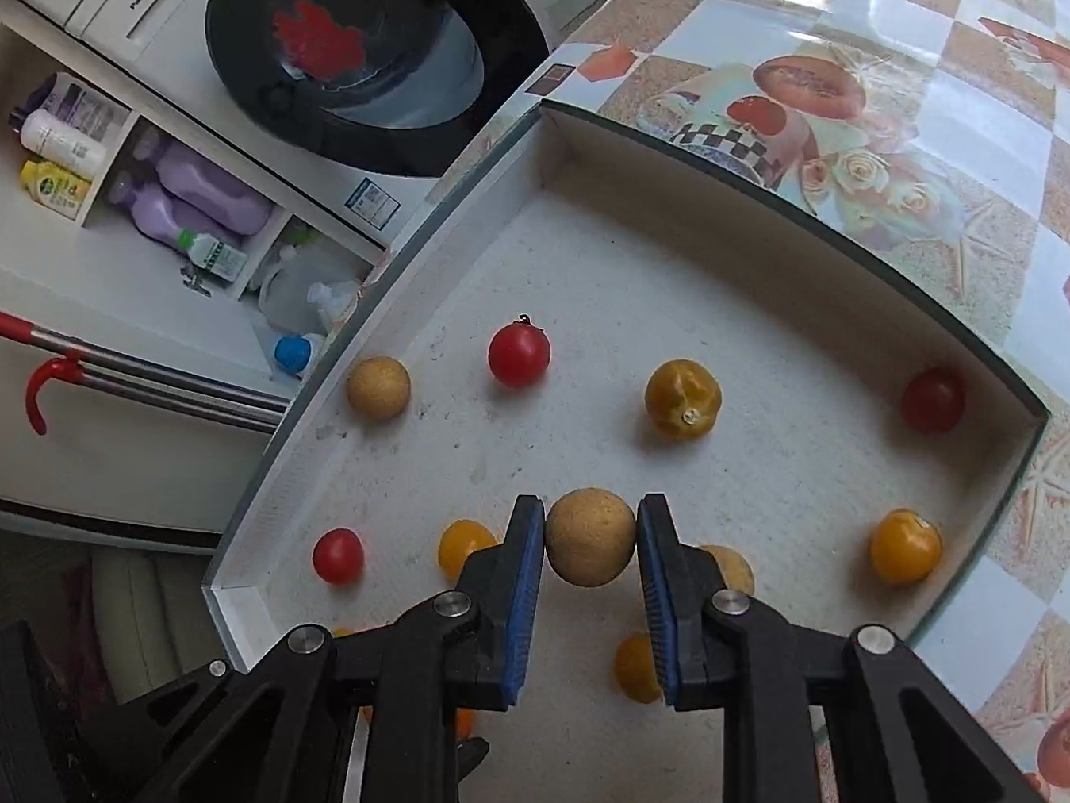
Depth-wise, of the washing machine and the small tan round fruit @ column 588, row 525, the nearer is the small tan round fruit.
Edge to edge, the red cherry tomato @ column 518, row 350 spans 0.9 in.
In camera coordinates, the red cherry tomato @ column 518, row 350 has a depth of 6.3 in.
